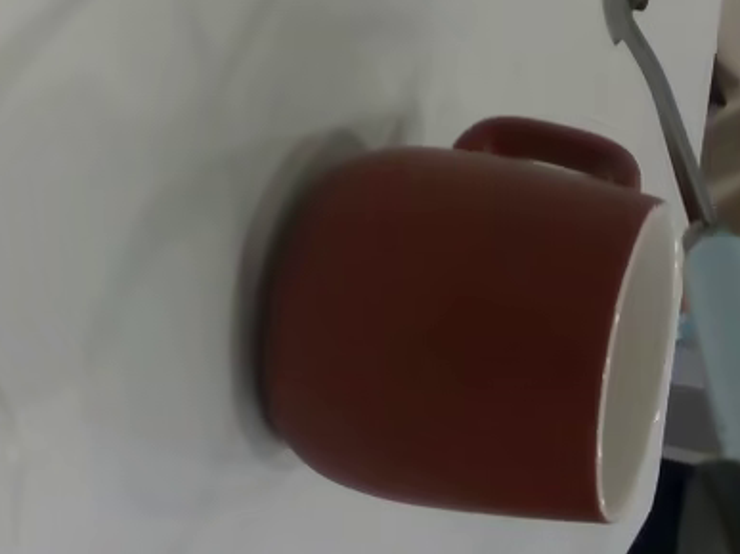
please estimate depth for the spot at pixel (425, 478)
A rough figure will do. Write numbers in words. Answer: Twenty-eight centimetres
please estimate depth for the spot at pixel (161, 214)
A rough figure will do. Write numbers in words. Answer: Twenty-five centimetres
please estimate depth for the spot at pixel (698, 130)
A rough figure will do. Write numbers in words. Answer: Eighty-seven centimetres
